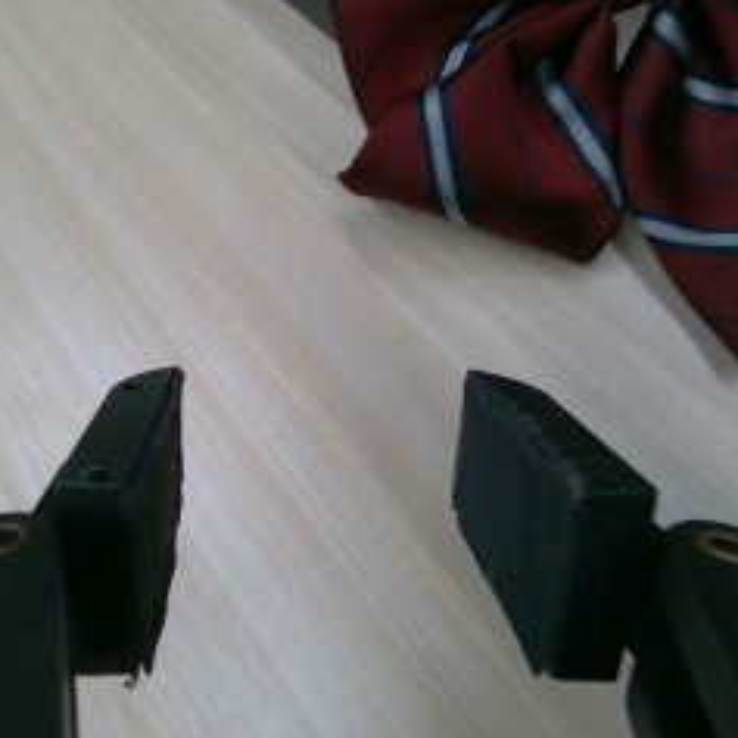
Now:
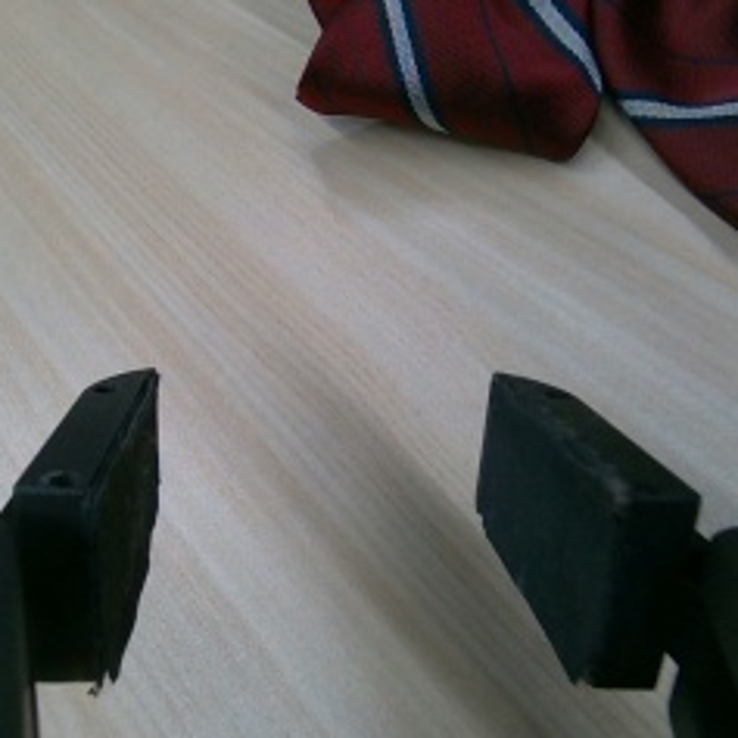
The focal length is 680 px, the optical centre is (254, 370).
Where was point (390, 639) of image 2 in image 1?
[389, 682]
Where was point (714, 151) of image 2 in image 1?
[716, 276]
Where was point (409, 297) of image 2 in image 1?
[428, 378]
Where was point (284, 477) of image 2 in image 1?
[307, 532]
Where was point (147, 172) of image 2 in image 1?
[193, 225]
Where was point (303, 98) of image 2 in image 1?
[345, 180]
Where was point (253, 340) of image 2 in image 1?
[285, 403]
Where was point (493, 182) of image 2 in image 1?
[513, 274]
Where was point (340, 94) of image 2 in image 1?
[379, 189]
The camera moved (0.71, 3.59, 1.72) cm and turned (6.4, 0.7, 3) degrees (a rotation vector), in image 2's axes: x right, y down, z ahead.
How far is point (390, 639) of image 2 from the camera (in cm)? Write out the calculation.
Match in image 1: (389, 682)
Lens distortion: small
Without the rotation = (389, 682) rotated by (-6.4, -0.7, -3) degrees = (407, 770)
Parallax in y = 770 - 639 = 131 px
Pixels from centre = 770 - 370 = 400 px
Depth = (focal length * move down - pixels from centre * move ahead) / parallax = (680 * 3.59 - 400 * 1.72) / 131 = (2441.2 - 688) / 131 = 1753.2 / 131 = 13.4 cm
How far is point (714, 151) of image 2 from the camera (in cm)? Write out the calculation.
Match in image 1: (716, 276)
Lens distortion: small
Without the rotation = (716, 276) rotated by (-6.4, -0.7, -3) degrees = (696, 330)
Parallax in y = 330 - 151 = 179 px
Pixels from centre = 330 - 370 = -40 px
Depth = (focal length * move down - pixels from centre * move ahead) / parallax = (680 * 3.59 - (-40) * 1.72) / 179 = (2441.2 - (-68.8)) / 179 = 2510 / 179 = 14.0 cm
